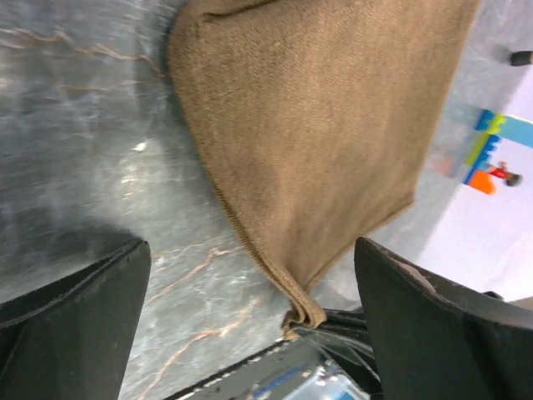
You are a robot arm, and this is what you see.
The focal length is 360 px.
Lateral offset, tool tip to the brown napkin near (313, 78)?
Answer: Right 30 mm
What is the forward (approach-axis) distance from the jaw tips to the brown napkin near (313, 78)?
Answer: Approximately 71 mm
